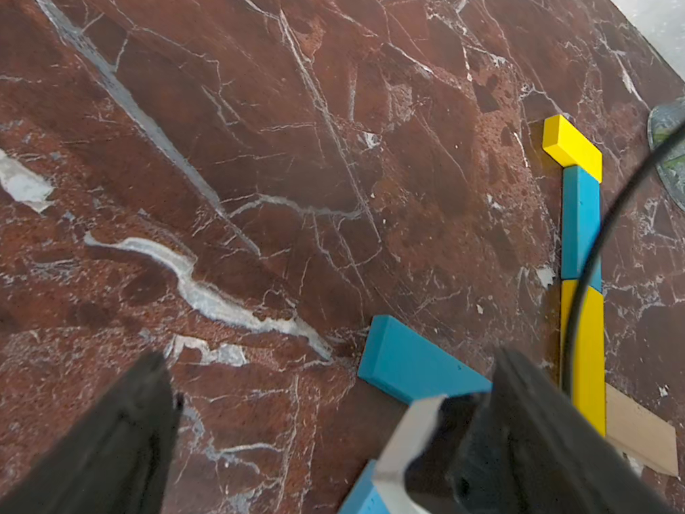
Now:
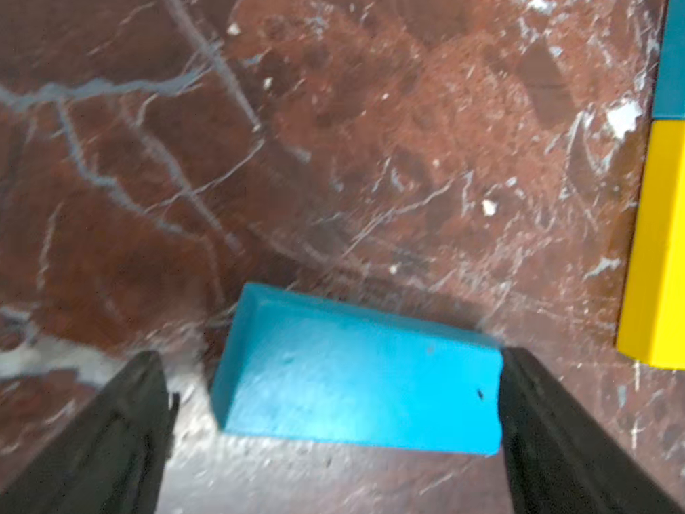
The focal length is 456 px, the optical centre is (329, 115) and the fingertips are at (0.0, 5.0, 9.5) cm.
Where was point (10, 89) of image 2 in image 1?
[298, 205]
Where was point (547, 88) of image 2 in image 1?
[504, 250]
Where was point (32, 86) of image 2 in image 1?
[305, 205]
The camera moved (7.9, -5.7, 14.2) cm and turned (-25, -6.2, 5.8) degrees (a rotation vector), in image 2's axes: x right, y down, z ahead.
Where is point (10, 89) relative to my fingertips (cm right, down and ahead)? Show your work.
Same point in image 1: (298, 205)
Lens distortion: small
Corrected for the turn = (298, 205) rotated by (25, 6.2, -5.8) degrees = (347, 3)
Disparity in x = 347 - 10 = 337 px
Pixels from centre = 347 - 329 = 18 px
Depth = (focal length * move right - pixels from centre * move ahead) / disparity = (456 * 7.9 - 18 * 14.2) / 337 = (3602.4 - 255.6) / 337 = 3346.8 / 337 = 9.9 cm
Right of the camera = (x - centre x) * depth / focal length = (10 - 329) * 9.9 / 456 = -6.9 cm
Down from the camera = (y - centre y) * depth / focal length = (89 - 115) * 9.9 / 456 = -0.6 cm
Offset = (right, down, depth) - fingertips = (-6.9, -0.6, 9.9) - (0.0, 5.0, 9.5) = (-6.9, -5.6, 0.4) cm
Between the fingers? no
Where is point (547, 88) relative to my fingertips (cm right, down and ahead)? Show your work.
Same point in image 1: (504, 250)
Lens distortion: small, but non-square pixels can throw off triangulation
Estimated depth: about 16.8 cm
Right of the camera = (x - centre x) * depth / focal length = (547 - 329) * 16.8 / 456 = 8.0 cm
Down from the camera = (y - centre y) * depth / focal length = (88 - 115) * 16.8 / 456 = -1.0 cm
Offset = (right, down, depth) - fingertips = (8.0, -1.0, 16.8) - (0.0, 5.0, 9.5) = (8.0, -6.0, 7.3) cm
Between the fingers? no
